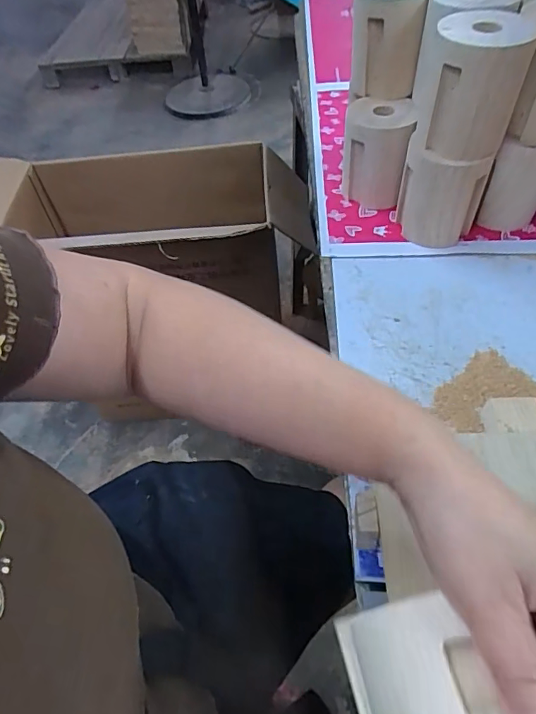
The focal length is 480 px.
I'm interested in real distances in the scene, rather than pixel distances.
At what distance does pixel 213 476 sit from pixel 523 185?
0.448 meters

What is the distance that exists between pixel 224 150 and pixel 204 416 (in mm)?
758

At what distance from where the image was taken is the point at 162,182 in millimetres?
971

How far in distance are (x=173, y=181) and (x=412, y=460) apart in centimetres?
88.4

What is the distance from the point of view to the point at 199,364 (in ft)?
0.854

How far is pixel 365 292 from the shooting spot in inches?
19.22

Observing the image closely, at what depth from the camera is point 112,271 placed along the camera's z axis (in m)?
0.269

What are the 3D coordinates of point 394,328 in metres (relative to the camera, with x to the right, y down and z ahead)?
(0.119, -0.028, 0.459)

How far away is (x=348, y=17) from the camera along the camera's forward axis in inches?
39.52

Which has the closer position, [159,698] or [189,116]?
[159,698]

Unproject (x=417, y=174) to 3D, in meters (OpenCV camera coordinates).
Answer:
(0.150, -0.184, 0.475)

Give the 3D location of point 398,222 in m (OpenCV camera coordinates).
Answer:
(0.146, -0.152, 0.535)

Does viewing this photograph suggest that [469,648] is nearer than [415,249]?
Yes

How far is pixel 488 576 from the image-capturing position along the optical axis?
200 mm

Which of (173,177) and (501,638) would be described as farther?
(173,177)

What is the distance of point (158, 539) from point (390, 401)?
27.3cm

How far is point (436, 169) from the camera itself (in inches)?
17.85

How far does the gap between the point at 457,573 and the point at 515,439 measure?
0.190m

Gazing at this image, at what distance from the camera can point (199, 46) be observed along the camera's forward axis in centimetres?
205.1

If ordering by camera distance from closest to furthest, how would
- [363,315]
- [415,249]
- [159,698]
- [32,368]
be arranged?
[32,368]
[159,698]
[363,315]
[415,249]

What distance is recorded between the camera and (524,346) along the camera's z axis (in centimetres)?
44.4

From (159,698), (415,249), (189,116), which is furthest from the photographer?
(189,116)

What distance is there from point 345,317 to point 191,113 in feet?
7.114
